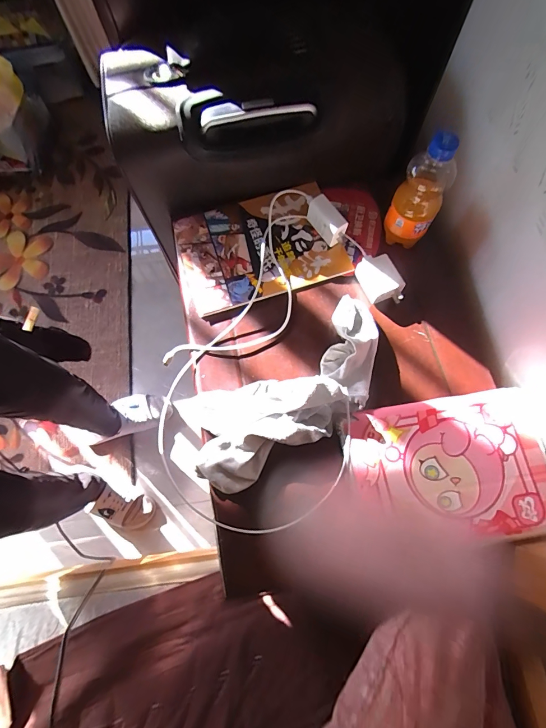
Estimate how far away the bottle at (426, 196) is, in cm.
46.5
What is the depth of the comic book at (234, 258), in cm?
52.9
